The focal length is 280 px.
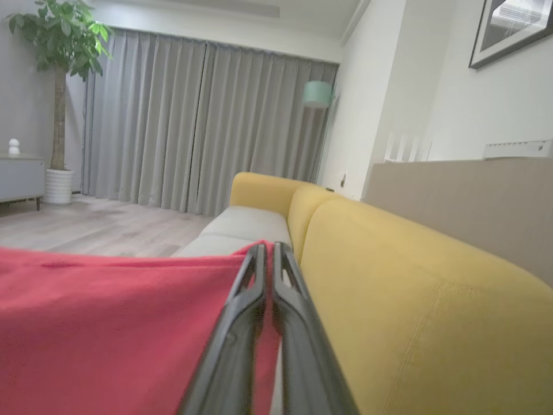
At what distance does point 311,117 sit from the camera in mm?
3525

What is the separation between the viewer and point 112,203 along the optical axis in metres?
3.364

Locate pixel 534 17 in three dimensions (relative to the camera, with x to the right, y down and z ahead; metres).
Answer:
(0.864, -0.639, 0.975)

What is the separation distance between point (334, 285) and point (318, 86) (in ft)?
8.483

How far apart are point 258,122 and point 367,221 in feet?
9.563

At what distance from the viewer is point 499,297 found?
16.12 inches

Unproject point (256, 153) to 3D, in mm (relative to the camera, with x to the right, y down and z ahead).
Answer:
(-255, -667, 3559)

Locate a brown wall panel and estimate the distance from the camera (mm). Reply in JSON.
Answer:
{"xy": [502, 202], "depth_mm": 678}

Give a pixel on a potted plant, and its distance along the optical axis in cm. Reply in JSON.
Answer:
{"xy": [64, 51], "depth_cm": 261.5}

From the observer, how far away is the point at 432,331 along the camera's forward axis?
413 mm

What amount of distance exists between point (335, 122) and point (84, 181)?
3143mm

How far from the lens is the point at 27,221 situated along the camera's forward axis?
2.183 meters

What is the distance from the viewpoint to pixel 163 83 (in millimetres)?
3431

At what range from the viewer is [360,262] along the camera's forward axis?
66.9cm

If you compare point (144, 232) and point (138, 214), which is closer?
point (144, 232)

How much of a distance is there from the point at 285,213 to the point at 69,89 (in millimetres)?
2785

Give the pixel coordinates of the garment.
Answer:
(69,322)

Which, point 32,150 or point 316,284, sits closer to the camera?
point 316,284

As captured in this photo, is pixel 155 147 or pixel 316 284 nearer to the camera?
pixel 316 284

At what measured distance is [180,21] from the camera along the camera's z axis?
10.823ft
